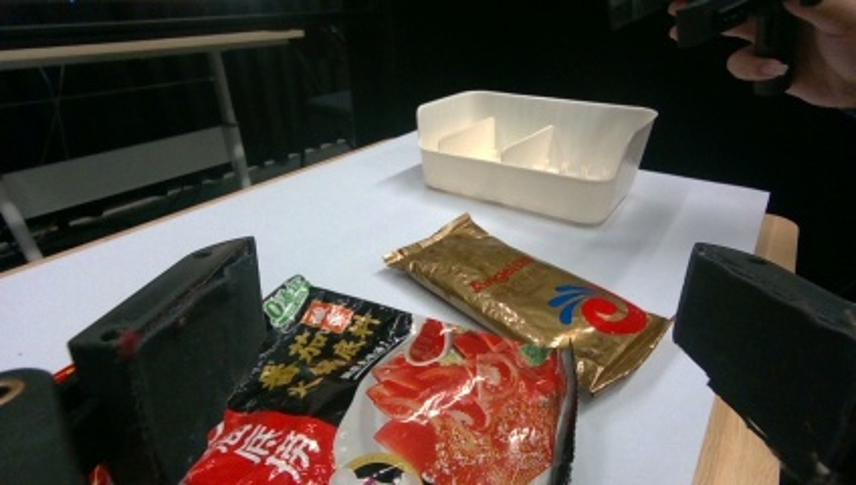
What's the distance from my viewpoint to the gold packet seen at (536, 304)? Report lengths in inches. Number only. 11.4
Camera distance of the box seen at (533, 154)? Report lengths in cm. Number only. 51.4
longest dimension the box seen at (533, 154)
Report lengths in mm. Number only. 236
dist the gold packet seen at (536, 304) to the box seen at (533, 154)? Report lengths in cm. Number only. 27.1
